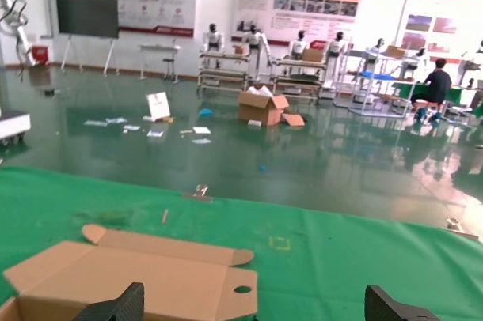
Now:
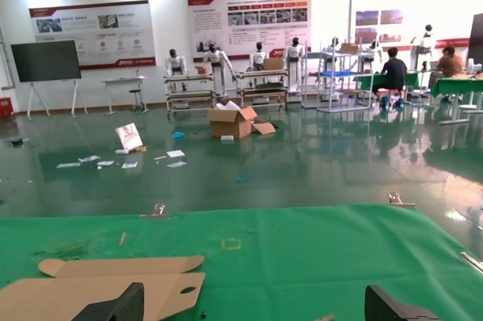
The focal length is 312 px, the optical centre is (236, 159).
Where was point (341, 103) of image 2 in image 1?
[374, 108]
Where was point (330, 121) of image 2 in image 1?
[360, 124]
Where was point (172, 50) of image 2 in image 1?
[212, 25]
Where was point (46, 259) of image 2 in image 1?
[89, 224]
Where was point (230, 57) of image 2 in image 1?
[269, 41]
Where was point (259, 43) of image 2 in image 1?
[301, 32]
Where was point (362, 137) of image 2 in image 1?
[389, 146]
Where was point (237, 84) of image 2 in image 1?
[272, 71]
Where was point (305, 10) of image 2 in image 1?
[355, 5]
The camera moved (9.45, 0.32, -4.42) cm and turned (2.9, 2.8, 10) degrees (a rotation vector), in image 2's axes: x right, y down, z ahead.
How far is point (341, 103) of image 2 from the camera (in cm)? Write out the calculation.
Same point in image 1: (374, 108)
Lens distortion: small
Without the rotation = (374, 108) rotated by (-2.9, -2.8, -10) degrees = (346, 104)
Shift in x = 346 - 341 = 5 px, too small to triangulate
Depth: about 651.4 cm
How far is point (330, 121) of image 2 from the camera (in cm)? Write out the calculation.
Same point in image 1: (360, 124)
Lens distortion: small
Without the rotation = (360, 124) rotated by (-2.9, -2.8, -10) degrees = (336, 121)
Shift in x = 336 - 330 = 6 px, too small to triangulate
Depth: about 550.7 cm
